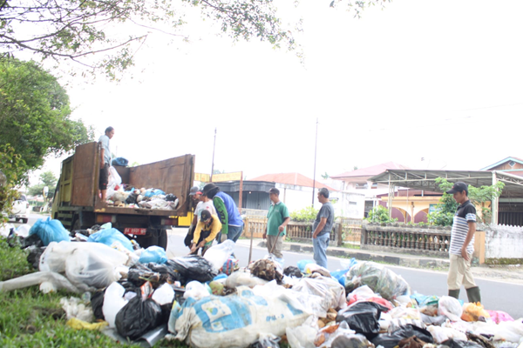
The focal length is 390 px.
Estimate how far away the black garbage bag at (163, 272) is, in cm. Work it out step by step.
Opposite edges: (147, 264), (181, 282)
Actual span ≈ 40.2 cm
Apparent span = sqrt((181 - 147)^2 + (282 - 264)^2) = 38 px
Distance from the camera = focal length * actual span / apparent span = 390 * 40.2 / 38 = 412.6 cm
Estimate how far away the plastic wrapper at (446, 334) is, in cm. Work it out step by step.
Opposite edges: (429, 332), (466, 335)
Actual span ≈ 29.9 cm
Apparent span = sqrt((466 - 429)^2 + (335 - 332)^2) = 37 px
Distance from the camera = focal length * actual span / apparent span = 390 * 29.9 / 37 = 315.2 cm
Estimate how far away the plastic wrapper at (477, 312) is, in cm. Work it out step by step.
Opposite edges: (460, 317), (489, 316)
Actual span ≈ 29.1 cm
Apparent span = sqrt((489 - 460)^2 + (317 - 316)^2) = 29 px
Distance from the camera = focal length * actual span / apparent span = 390 * 29.1 / 29 = 391.3 cm
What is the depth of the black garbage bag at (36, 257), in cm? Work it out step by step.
Opposite edges: (42, 246), (34, 268)
Actual span ≈ 27.5 cm
Apparent span = sqrt((42 - 34)^2 + (268 - 246)^2) = 23 px
Distance from the camera = focal length * actual span / apparent span = 390 * 27.5 / 23 = 466.3 cm
